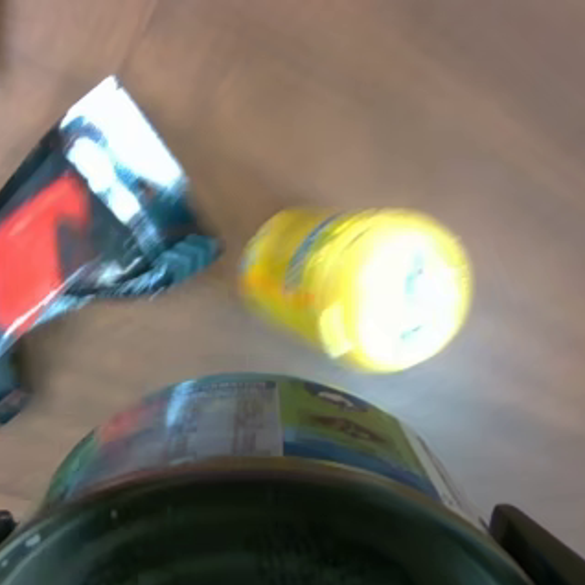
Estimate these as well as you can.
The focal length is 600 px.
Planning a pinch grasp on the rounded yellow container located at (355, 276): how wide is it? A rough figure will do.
2 inches.
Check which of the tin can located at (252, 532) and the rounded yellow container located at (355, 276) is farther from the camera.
The rounded yellow container.
